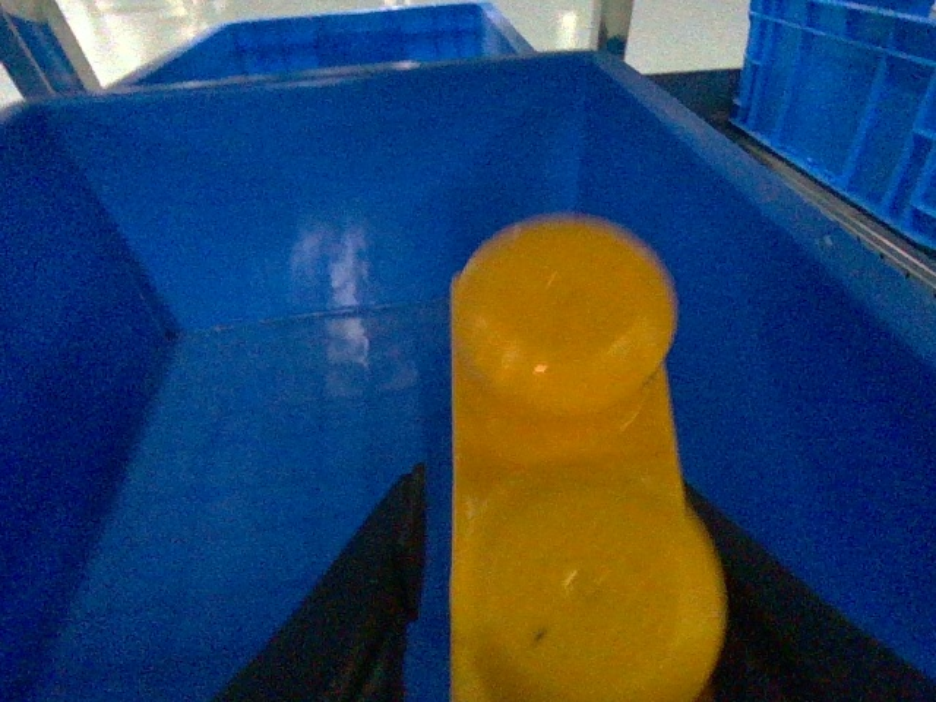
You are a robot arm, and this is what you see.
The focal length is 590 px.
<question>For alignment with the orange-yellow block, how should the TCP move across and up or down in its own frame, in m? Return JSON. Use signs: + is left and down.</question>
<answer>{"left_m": 0.00, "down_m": -0.02}</answer>
